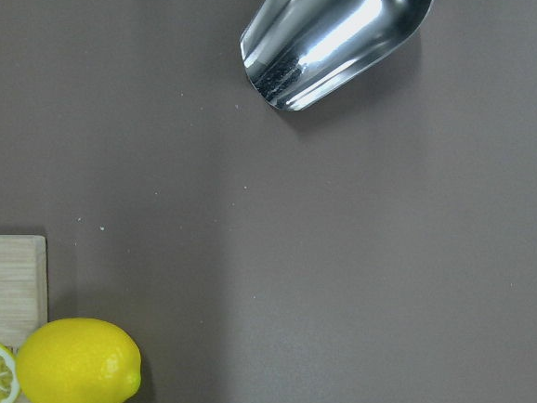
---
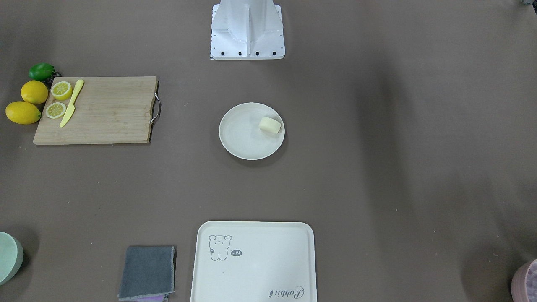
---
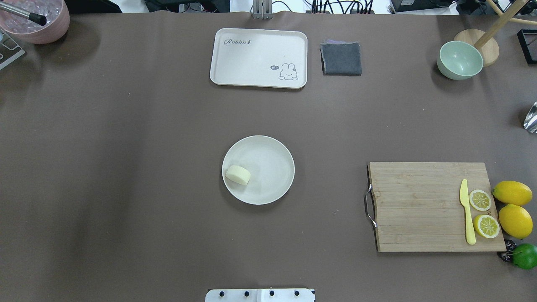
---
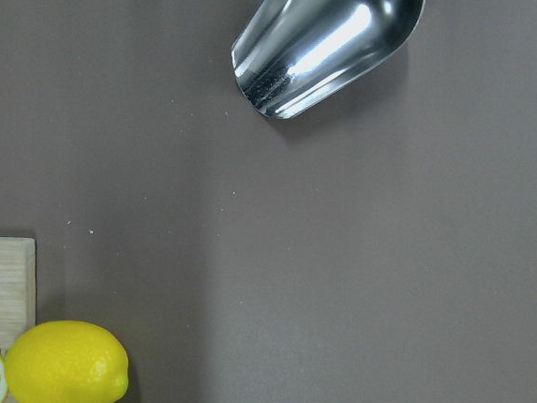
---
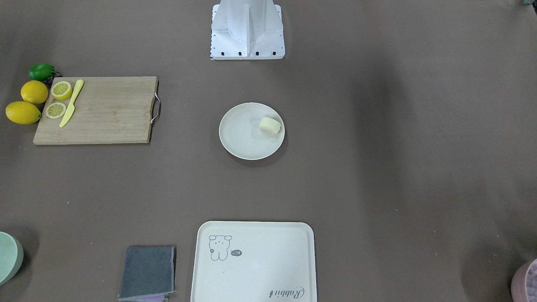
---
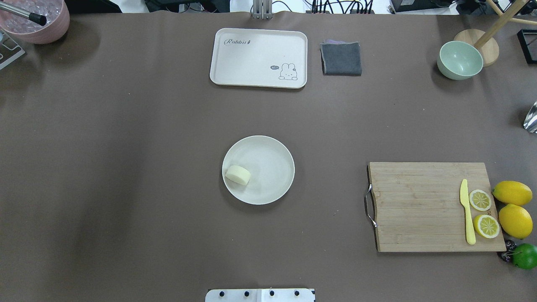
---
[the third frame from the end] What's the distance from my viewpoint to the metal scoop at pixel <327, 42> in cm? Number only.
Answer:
31.9
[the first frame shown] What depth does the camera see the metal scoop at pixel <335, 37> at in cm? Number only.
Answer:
30.9
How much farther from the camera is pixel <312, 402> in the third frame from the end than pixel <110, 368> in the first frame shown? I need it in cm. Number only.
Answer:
5.2
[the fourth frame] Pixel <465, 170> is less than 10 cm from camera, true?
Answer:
no
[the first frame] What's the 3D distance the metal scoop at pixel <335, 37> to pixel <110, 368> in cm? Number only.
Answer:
28.1
